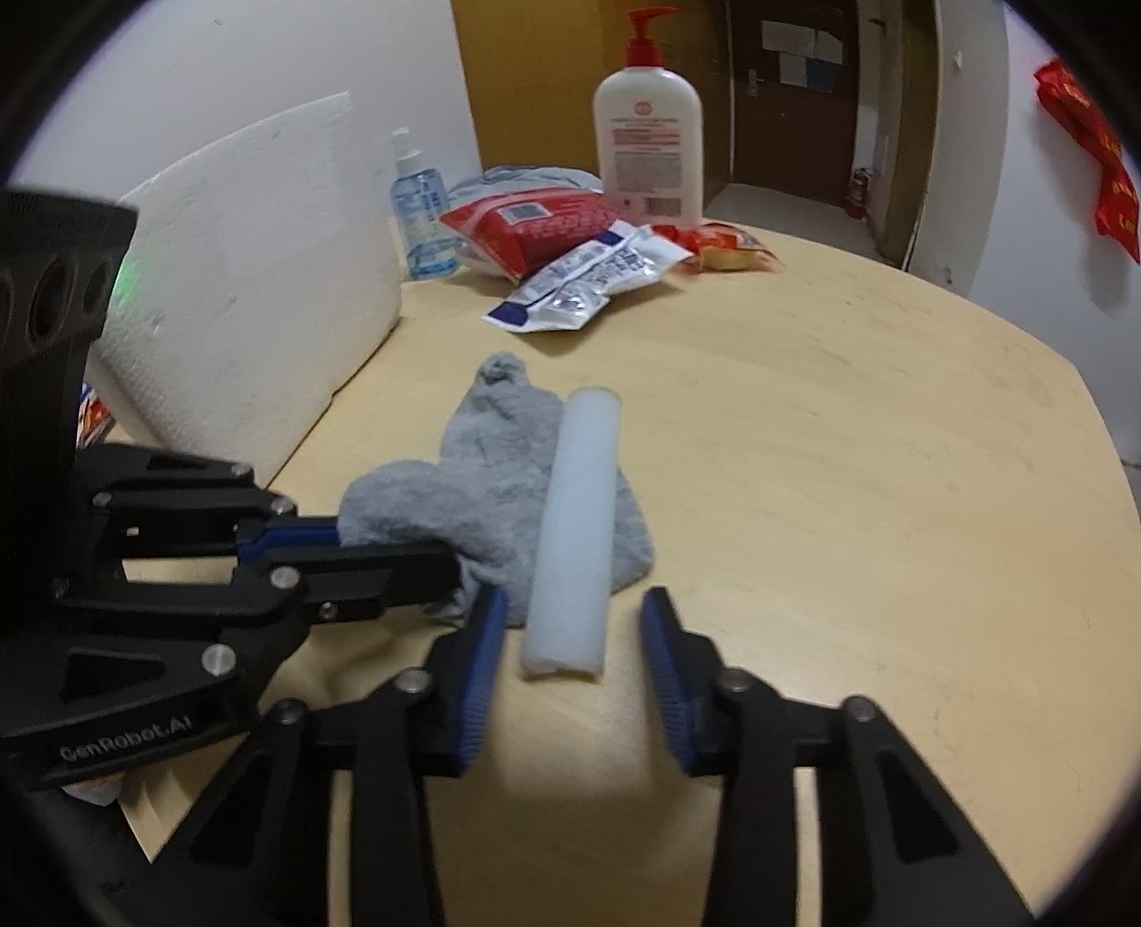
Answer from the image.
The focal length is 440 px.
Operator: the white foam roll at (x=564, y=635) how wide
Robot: Roughly 0.9 in.
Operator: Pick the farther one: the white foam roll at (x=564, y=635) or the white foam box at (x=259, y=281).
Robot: The white foam box, it's more distant.
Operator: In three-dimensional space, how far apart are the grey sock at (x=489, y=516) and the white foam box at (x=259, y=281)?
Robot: Best guess: 6.2 in.
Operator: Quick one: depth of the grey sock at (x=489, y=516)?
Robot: That's 4.9 in.
